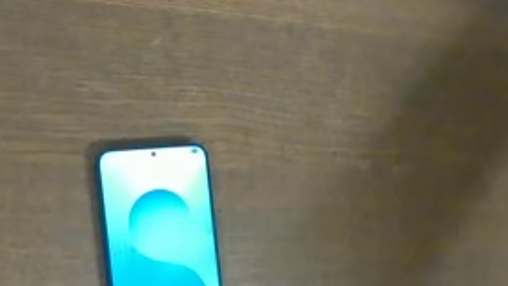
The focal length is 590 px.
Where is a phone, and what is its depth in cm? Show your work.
Location: (153, 177)
Edges: (107, 275), (219, 263)
Size in pixels = sqrt((219 - 107)**2 + (275 - 263)**2) = 113 px
Physical size ~ 7.6 cm
Depth = focal length * physical size / size in pixels = 590 * 7.6 / 113 = 39.7 cm
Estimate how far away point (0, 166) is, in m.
0.357
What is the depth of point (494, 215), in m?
0.499
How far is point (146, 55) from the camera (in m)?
0.393
